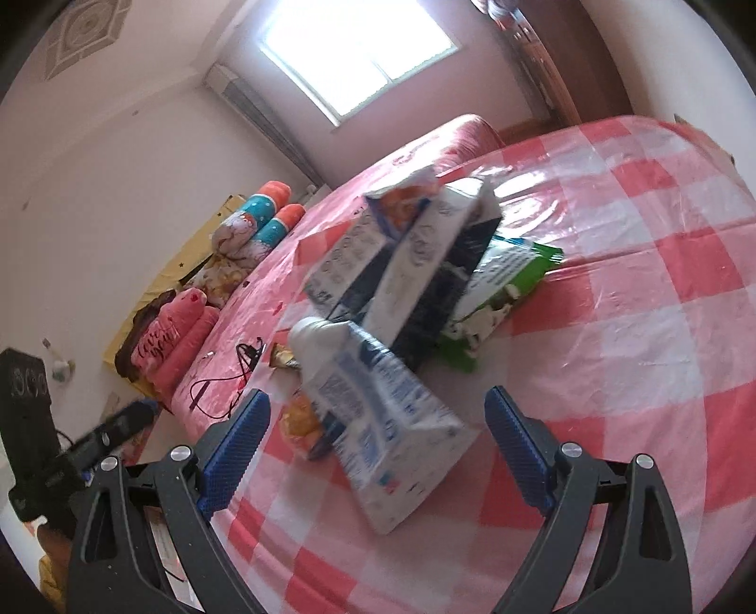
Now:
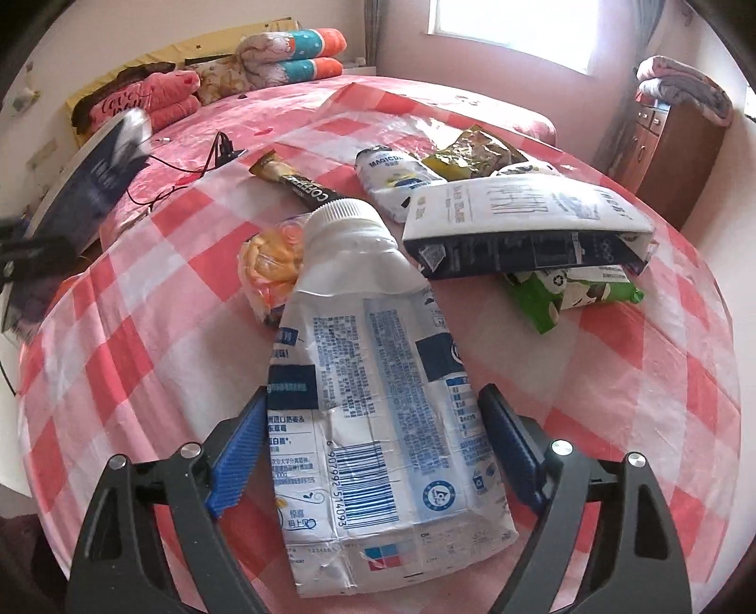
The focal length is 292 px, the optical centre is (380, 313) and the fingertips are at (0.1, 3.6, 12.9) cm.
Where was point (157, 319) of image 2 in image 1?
[259, 491]
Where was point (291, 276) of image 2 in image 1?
[311, 427]
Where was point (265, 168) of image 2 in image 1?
[276, 360]
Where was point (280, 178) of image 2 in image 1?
[286, 365]
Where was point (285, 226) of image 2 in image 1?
[296, 398]
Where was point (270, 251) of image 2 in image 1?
[294, 418]
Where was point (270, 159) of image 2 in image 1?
[276, 351]
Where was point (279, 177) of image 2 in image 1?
[285, 365]
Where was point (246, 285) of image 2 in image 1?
[293, 446]
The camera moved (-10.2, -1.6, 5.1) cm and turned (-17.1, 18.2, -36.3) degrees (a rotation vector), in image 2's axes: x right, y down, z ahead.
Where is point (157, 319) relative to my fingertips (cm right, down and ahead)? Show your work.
In image 1: (259, 491)
Lens distortion: too large to triangulate
Depth by eye ≈ 13.5 cm
Right of the camera ≈ -13.1 cm
Down from the camera ≈ 0.4 cm
From the fingertips = (right, down, depth) - fingertips = (-13.1, 0.4, 13.5) - (0.1, 3.6, 12.9) = (-13.2, -3.2, 0.6) cm
Would closing now pinch that exact spot? no
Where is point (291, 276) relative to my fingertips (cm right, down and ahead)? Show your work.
In image 1: (311, 427)
Lens distortion: too large to triangulate
Depth by eye ≈ 13.7 cm
Right of the camera = (x - centre x) × depth / focal length = (291 - 380) × 13.7 / 292 = -4.2 cm
Down from the camera = (y - centre y) × depth / focal length = (276 - 313) × 13.7 / 292 = -1.7 cm
From the fingertips = (right, down, depth) - fingertips = (-4.2, -1.7, 13.7) - (0.1, 3.6, 12.9) = (-4.3, -5.3, 0.8) cm
Would closing now pinch that exact spot? no
